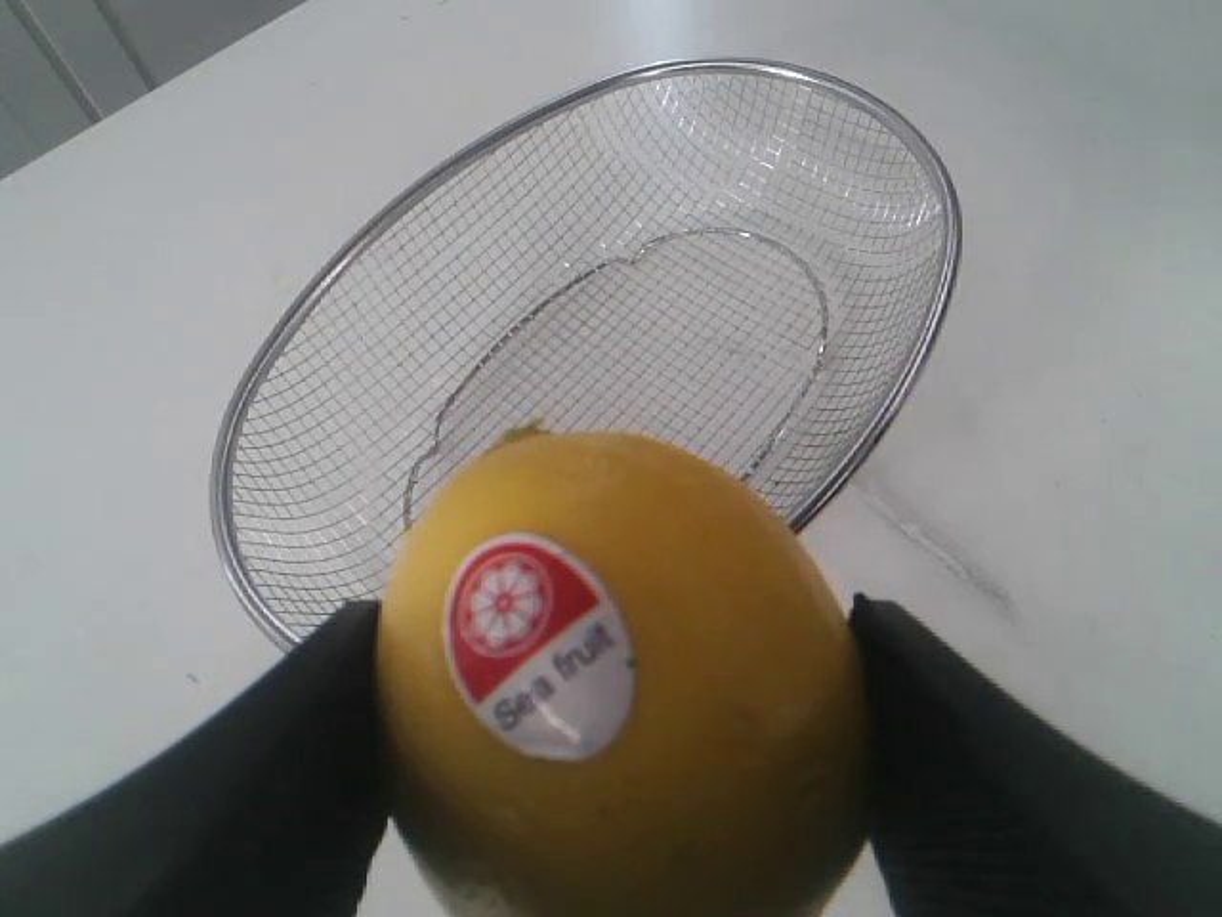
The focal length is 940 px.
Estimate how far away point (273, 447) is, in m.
0.409
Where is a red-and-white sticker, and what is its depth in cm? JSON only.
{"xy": [539, 640], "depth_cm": 9.2}
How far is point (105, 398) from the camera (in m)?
0.444
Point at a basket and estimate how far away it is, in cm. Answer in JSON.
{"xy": [949, 251], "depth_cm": 33.3}
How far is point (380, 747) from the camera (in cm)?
10.4
